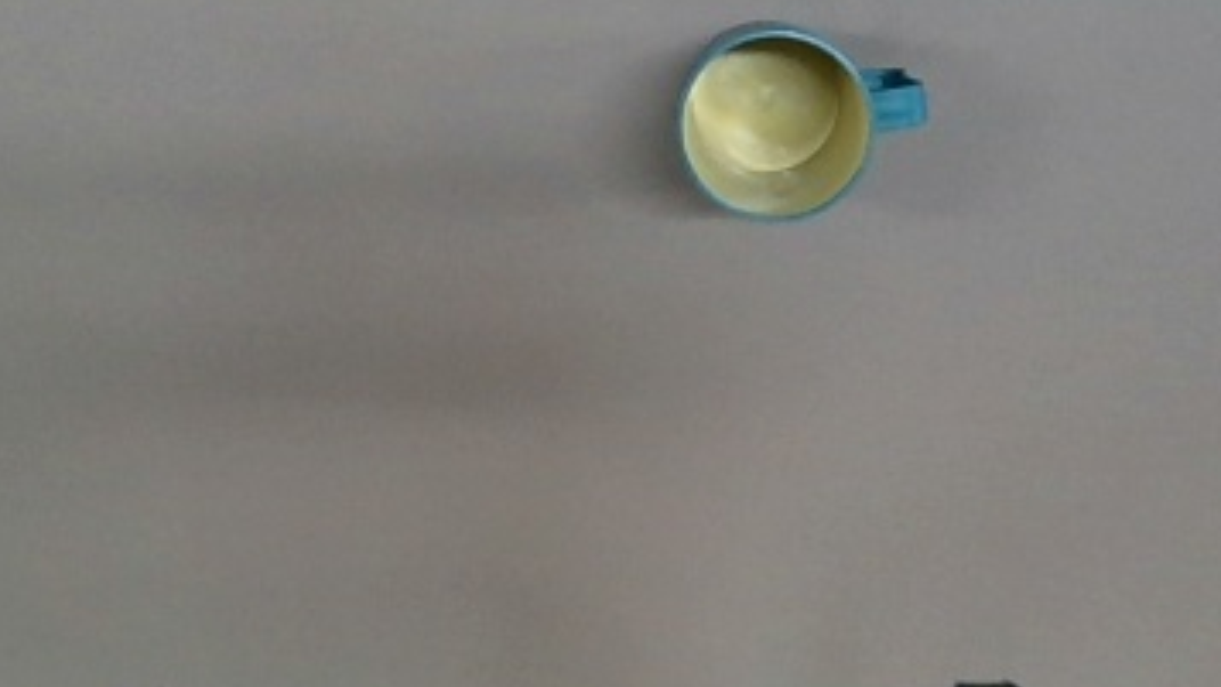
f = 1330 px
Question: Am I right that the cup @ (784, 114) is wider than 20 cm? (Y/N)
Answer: N

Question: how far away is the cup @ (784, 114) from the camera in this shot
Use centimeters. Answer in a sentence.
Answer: From the viewpoint of this photo, the cup @ (784, 114) is 64.1 cm away.

